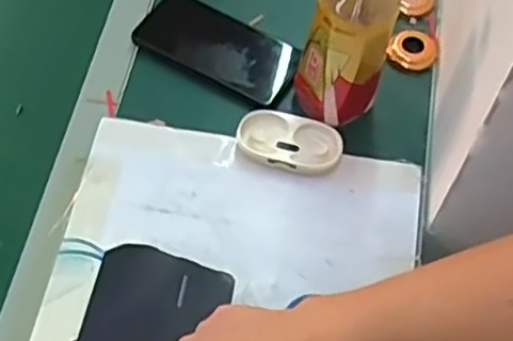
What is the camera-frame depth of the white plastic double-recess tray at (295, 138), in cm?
65.2
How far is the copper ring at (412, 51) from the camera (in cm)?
70.7
